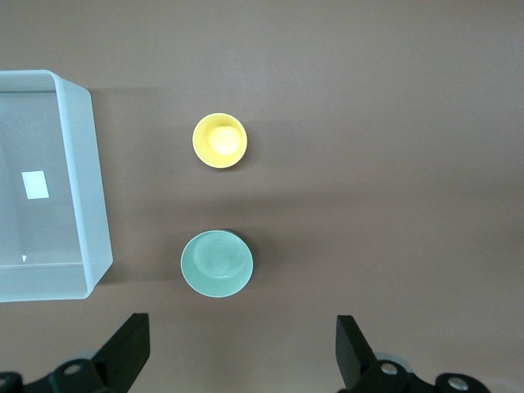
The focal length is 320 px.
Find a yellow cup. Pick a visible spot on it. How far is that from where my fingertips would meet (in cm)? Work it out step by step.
Where the fingertips would meet: at (244, 320), depth ≈ 16.4 cm
Yellow cup: at (219, 135), depth ≈ 52.6 cm
Ahead = object depth - fingertip depth = 52.6 - 16.4 = 36.2 cm
Right of the fingertips ≈ -6.5 cm
Down from the fingertips ≈ -16.9 cm
Total distance = √(ahead² + right² + down²) = √(36.2² + (-6.5)² + (-16.9)²) = 40.5 cm
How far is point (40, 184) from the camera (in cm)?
53.1
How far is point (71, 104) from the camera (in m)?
0.440
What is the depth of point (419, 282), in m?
0.601
